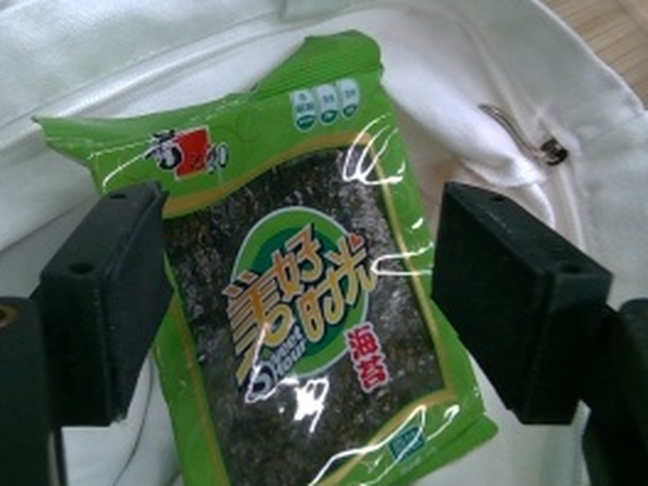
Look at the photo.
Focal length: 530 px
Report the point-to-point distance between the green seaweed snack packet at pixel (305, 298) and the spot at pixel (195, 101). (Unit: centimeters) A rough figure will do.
Around 7 centimeters.
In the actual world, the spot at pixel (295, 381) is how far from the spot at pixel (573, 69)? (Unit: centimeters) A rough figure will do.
The distance is about 13 centimeters.
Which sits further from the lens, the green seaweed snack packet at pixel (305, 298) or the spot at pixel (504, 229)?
The more distant is the green seaweed snack packet at pixel (305, 298).
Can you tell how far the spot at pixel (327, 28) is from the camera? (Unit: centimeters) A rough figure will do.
The spot at pixel (327, 28) sits about 18 centimeters away.
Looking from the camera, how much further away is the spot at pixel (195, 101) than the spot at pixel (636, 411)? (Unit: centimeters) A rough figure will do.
Close to 10 centimeters.
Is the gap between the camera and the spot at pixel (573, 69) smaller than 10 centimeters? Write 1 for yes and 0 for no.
0
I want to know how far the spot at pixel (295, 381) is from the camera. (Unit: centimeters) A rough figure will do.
Depth: 15 centimeters.
